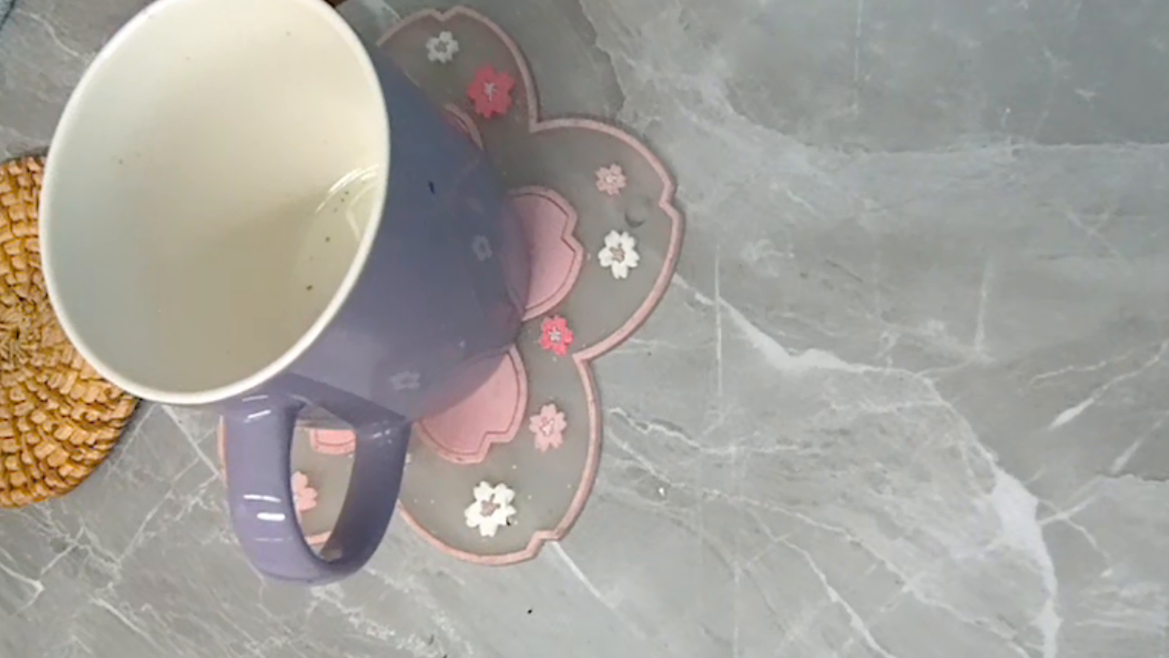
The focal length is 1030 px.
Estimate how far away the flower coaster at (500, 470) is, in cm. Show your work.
Real size ≈ 12.7 cm
Opposite edges: (528, 69), (550, 541)
Size in the image = √((550 − 528)² + (541 − 69)²) = 473 px
Depth = focal length × real size ÷ size in the image = 1030 × 12.7 ÷ 473 = 27.7 cm
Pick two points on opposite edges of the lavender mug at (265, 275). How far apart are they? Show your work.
Real size ≈ 8.7 cm
Opposite edges: (129, 388), (452, 123)
Size in the image = √((452 − 129)² + (388 − 123)²) = 418 px
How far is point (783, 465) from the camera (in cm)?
26.9
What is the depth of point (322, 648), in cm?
29.5
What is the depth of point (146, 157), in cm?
24.3
